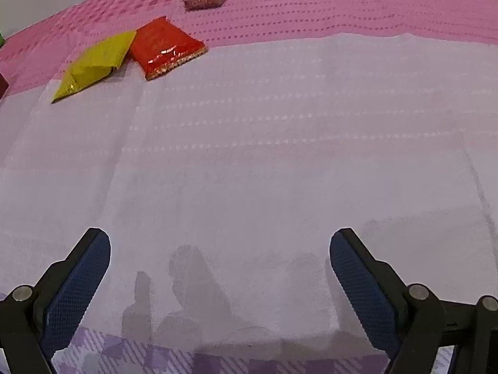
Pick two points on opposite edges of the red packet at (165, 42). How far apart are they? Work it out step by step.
True size ~ 5.8 cm
Edges: (133, 60), (186, 32)
Size in the image = sqrt((186 - 133)**2 + (60 - 32)**2) = 60 px
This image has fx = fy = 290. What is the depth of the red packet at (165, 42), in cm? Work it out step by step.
Distance = focal length * true size / size in the image = 290 * 5.8 / 60 = 28.0 cm
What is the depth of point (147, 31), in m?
0.294
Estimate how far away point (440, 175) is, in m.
0.134
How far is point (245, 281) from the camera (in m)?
0.130
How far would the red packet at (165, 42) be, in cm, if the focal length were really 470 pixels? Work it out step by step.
Distance = focal length * true size / size in the image = 470 * 5.8 / 60 = 45.4 cm
